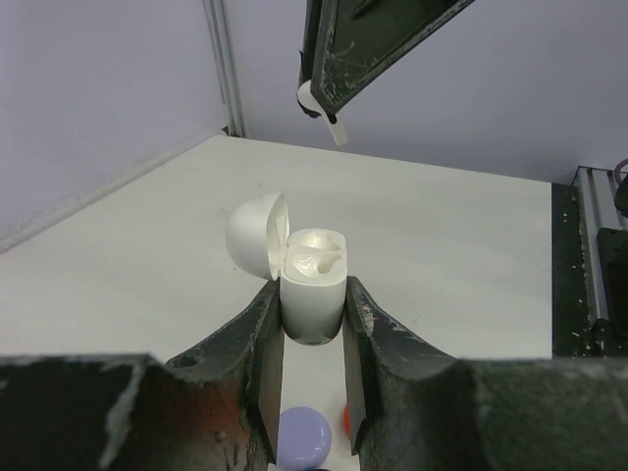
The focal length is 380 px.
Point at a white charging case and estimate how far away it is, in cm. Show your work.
Pixel: (308, 259)
Edges: (253, 200), (341, 321)
Size in the image = √((341 − 253)² + (321 − 200)²) = 150 px
Real size ≈ 4.6 cm
Depth = focal length × real size / size in the image = 380 × 4.6 / 150 = 11.7 cm
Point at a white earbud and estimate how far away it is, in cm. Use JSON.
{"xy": [306, 98], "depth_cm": 15.9}
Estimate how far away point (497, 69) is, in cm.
64.1
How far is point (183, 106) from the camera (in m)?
0.795
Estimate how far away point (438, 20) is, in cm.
14.8
